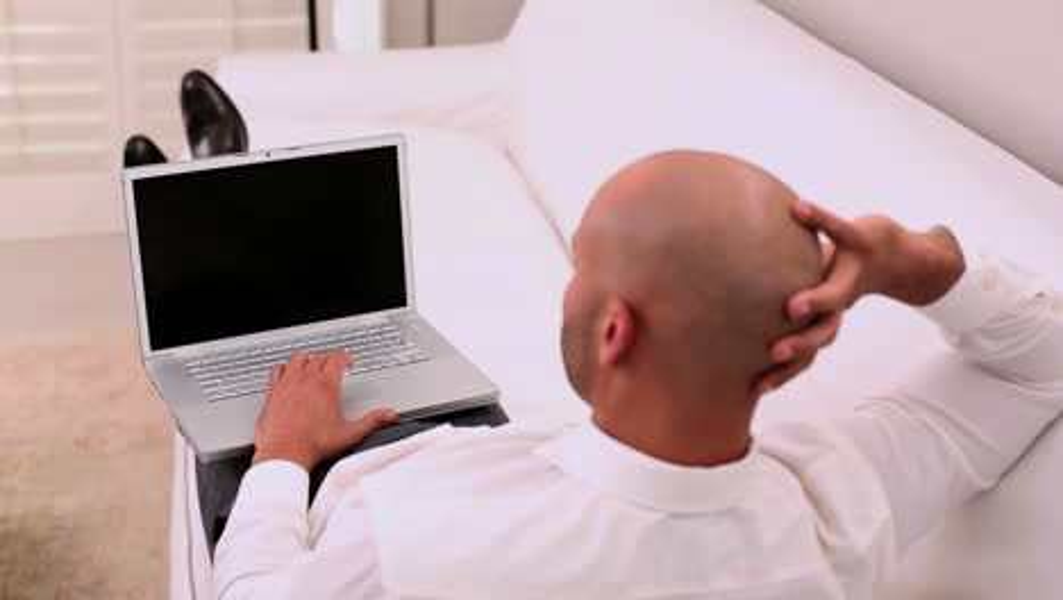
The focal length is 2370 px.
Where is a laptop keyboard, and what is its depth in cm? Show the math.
Position in the image: (266, 357)
Endpoints: (189, 376), (414, 344)
Size in the image = sqrt((414 - 189)**2 + (376 - 344)**2) = 227 px
Real size ~ 29.9 cm
Distance = focal length * real size / size in the image = 2370 * 29.9 / 227 = 312.2 cm
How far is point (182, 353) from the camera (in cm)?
312.5
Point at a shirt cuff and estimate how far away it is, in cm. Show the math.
Position in the image: (971, 294)
Endpoints: (948, 330), (991, 262)
Size in the image = sqrt((991 - 948)**2 + (330 - 262)**2) = 80 px
Real size ~ 8.2 cm
Distance = focal length * real size / size in the image = 2370 * 8.2 / 80 = 242.9 cm
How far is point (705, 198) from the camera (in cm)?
218.7
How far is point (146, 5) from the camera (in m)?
4.868
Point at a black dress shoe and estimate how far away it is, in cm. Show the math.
Position in the image: (210, 119)
Endpoints: (189, 71), (228, 153)
Size in the image = sqrt((228 - 189)**2 + (153 - 71)**2) = 91 px
Real size ~ 14.7 cm
Distance = focal length * real size / size in the image = 2370 * 14.7 / 91 = 382.8 cm
